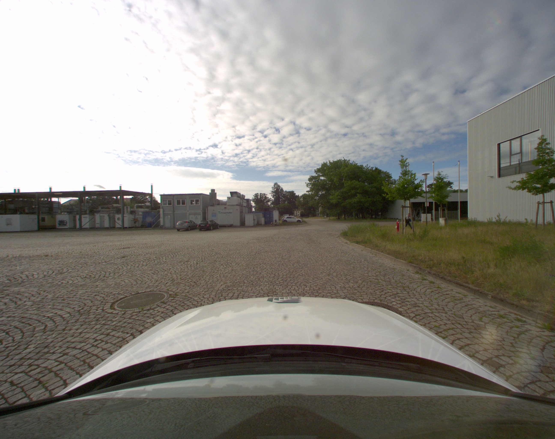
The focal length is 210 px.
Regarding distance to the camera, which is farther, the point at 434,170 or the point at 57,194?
the point at 57,194

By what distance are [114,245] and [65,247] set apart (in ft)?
9.86

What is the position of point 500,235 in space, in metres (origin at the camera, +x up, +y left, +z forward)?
(-0.86, -11.42, 10.84)

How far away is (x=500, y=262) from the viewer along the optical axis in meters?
5.78

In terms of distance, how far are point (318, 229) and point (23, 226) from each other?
49.5 meters

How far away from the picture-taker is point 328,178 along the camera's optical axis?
54.1 meters

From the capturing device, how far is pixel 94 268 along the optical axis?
6.50m

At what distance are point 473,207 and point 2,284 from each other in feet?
136

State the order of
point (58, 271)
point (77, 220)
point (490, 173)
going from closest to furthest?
1. point (58, 271)
2. point (490, 173)
3. point (77, 220)

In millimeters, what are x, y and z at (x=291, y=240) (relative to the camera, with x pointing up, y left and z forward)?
(-1475, -670, 13893)

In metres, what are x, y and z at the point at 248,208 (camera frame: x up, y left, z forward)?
(2.10, 6.92, 43.40)

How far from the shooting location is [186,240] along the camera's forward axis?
14087 mm

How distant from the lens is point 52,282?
503 centimetres

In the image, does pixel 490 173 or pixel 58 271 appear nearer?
pixel 58 271

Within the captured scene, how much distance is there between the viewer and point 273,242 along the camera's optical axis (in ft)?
42.9

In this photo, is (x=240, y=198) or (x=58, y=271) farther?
(x=240, y=198)

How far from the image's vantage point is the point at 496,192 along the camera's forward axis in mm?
25792

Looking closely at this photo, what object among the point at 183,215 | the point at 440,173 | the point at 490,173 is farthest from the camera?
the point at 183,215

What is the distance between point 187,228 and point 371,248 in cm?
2595

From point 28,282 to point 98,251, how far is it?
17.9ft

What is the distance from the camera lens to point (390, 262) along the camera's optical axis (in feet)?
23.5

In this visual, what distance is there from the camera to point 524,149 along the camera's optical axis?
23.5 meters

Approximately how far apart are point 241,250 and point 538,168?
1973 centimetres
